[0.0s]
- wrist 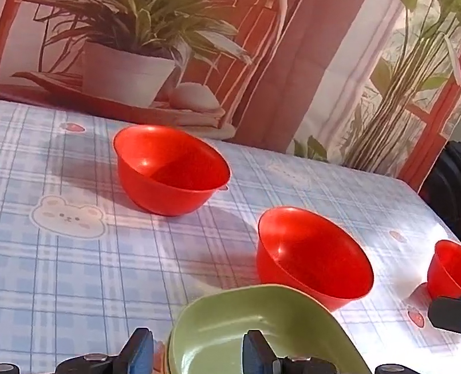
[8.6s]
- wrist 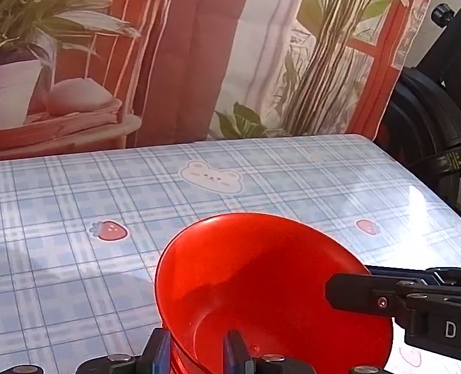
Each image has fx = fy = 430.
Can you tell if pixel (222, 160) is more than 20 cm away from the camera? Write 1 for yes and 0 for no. 1
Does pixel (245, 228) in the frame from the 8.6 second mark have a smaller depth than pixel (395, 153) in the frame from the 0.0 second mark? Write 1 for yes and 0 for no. 1
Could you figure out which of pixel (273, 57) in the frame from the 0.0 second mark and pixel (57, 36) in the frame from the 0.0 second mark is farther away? pixel (273, 57) in the frame from the 0.0 second mark
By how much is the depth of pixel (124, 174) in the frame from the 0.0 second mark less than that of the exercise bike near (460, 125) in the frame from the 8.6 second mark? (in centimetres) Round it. 42
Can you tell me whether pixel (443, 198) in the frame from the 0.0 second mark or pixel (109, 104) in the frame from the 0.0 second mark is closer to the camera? pixel (109, 104) in the frame from the 0.0 second mark
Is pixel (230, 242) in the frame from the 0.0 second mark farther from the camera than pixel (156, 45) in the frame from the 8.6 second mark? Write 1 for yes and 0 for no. 0
